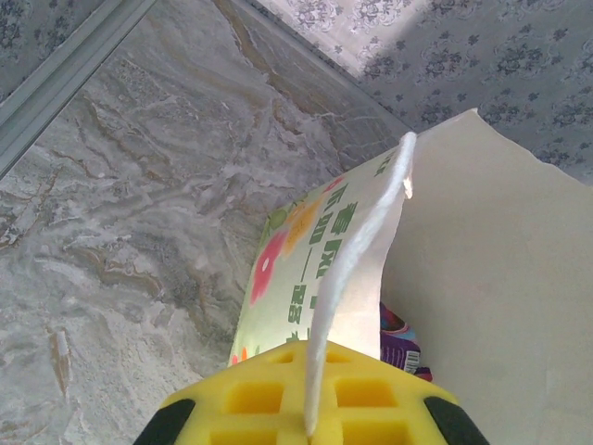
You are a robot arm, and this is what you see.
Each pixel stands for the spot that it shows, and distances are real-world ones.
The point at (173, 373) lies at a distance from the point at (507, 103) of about 522 millimeters.
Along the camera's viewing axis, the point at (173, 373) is 327 millimeters out.
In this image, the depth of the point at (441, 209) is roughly 283 millimeters.
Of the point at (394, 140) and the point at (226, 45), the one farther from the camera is the point at (394, 140).
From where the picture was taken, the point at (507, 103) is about 490 millimeters away.
